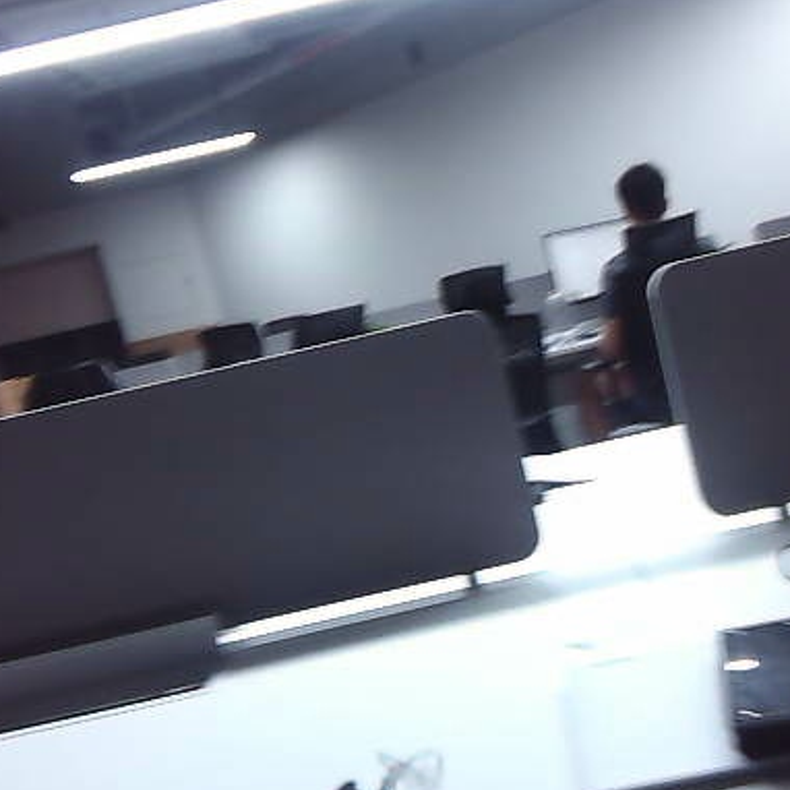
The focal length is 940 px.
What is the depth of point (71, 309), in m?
6.054
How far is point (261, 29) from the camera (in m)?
5.679
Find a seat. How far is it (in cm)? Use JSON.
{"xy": [230, 344], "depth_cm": 365.0}
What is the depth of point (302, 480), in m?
1.171
